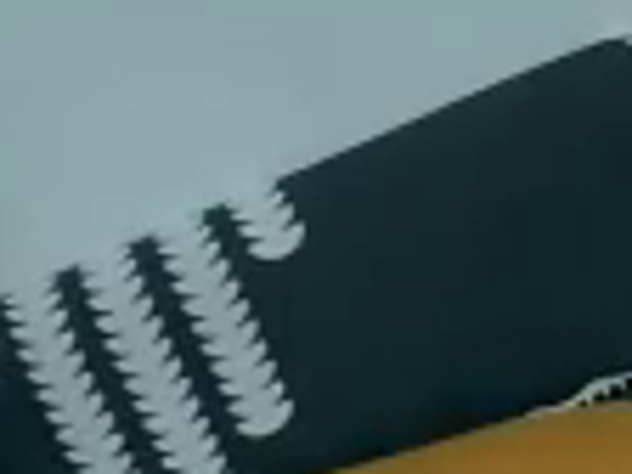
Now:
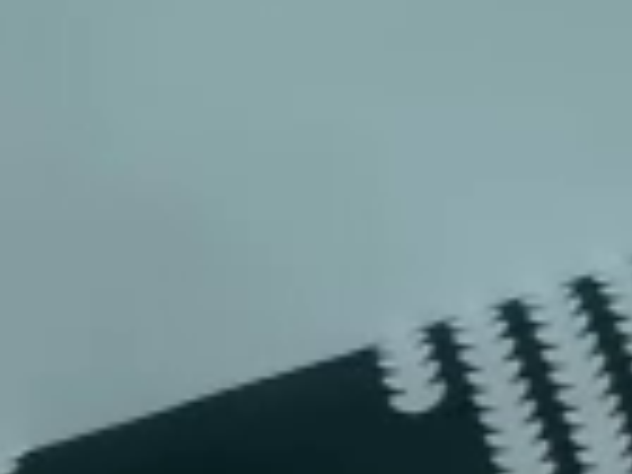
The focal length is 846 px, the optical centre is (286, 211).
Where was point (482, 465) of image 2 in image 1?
[47, 444]
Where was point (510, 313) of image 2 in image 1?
[64, 283]
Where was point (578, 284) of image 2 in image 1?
[136, 247]
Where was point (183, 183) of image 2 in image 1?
out of view
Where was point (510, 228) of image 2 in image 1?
[57, 192]
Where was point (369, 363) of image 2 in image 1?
out of view
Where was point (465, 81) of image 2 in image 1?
out of view
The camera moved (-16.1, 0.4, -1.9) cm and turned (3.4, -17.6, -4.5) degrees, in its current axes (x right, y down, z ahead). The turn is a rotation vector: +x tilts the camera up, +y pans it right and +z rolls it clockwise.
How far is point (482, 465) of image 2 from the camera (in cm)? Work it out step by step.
Same point in image 1: (47, 444)
Lens distortion: too large to triangulate
Depth ≈ 66.6 cm
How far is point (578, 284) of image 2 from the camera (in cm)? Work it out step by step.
Same point in image 1: (136, 247)
Lens distortion: too large to triangulate
Depth ≈ 68.5 cm
